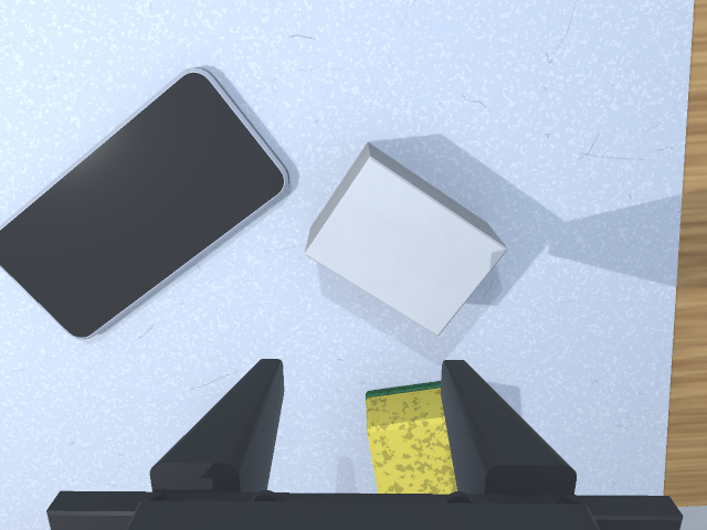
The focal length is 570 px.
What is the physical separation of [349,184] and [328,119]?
4.5cm

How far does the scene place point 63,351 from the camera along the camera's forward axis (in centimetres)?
31.5

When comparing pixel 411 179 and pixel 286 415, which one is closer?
pixel 411 179

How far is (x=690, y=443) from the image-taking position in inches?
13.34

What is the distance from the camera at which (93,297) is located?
295mm

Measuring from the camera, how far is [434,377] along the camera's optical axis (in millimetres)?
321

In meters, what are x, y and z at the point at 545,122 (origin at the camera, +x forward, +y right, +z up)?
(0.273, 0.091, 0.068)

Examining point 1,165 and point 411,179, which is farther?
point 1,165

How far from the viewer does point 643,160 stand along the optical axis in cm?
27.9

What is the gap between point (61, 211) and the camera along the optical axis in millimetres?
279

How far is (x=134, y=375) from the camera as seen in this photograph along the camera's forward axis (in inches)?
12.60

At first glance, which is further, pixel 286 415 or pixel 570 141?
pixel 286 415

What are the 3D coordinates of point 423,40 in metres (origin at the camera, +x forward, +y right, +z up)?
(0.260, 0.032, 0.102)

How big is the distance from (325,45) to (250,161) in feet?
0.207

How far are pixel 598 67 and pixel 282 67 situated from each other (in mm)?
145

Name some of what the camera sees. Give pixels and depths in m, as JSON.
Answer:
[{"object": "block", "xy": [403, 241], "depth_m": 0.248}, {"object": "sponge", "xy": [409, 440], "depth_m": 0.292}, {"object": "phone", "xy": [141, 204], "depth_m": 0.278}]

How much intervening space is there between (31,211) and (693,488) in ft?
1.328

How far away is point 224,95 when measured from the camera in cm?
26.1
